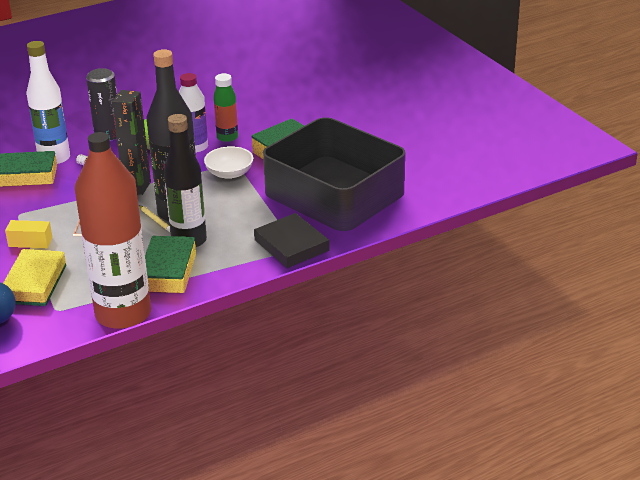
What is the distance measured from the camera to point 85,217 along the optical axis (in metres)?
1.735

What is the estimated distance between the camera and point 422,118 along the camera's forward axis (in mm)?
2362

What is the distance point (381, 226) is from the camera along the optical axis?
2.056 meters

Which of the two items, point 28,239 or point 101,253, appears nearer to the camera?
point 101,253

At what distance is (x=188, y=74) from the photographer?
2.217 meters

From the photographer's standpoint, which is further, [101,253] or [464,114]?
[464,114]

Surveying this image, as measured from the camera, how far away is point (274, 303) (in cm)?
290.4

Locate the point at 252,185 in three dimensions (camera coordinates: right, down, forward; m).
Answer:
(-0.122, -0.098, 2.171)

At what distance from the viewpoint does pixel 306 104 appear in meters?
2.418

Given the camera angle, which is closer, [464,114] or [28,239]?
[28,239]

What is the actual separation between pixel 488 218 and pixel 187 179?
4.645ft

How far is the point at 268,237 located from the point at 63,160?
0.493 meters

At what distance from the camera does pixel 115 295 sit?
1804mm

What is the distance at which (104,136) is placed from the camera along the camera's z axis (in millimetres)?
1700

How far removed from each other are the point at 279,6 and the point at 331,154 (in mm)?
703

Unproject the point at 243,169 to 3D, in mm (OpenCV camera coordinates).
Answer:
(-138, -127, 2166)

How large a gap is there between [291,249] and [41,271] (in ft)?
1.317
